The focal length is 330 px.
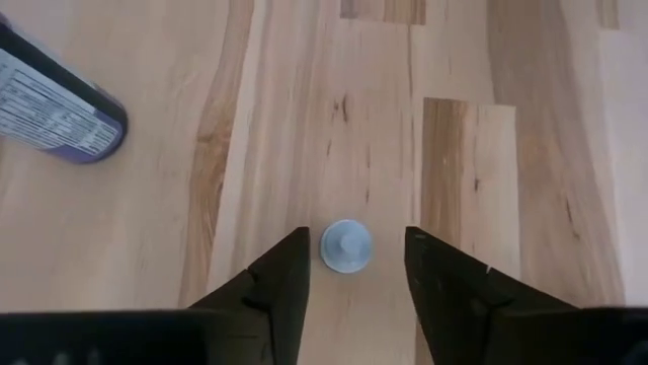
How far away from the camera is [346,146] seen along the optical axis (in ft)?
0.495

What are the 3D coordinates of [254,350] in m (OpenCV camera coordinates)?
(-0.011, 0.026, 0.051)

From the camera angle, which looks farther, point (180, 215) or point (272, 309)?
point (180, 215)

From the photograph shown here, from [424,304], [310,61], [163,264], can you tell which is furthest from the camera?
[310,61]

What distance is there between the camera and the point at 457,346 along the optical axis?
7.1cm

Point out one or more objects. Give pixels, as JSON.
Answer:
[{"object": "blue cap", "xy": [345, 248]}]

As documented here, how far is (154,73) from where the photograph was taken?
0.157m

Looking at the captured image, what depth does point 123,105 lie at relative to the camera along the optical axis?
6.01 inches

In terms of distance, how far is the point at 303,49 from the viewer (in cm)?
16.2

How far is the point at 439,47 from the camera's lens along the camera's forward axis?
0.163m

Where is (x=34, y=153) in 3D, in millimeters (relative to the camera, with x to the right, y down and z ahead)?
(-132, -14, 147)

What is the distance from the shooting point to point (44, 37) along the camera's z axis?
160mm

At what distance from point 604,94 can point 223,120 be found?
0.609ft

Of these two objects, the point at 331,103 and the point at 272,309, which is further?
the point at 331,103

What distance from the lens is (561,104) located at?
15.8 cm

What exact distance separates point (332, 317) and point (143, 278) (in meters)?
0.081

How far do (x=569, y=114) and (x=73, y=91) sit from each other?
0.696ft

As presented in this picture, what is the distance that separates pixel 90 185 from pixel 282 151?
0.284 feet
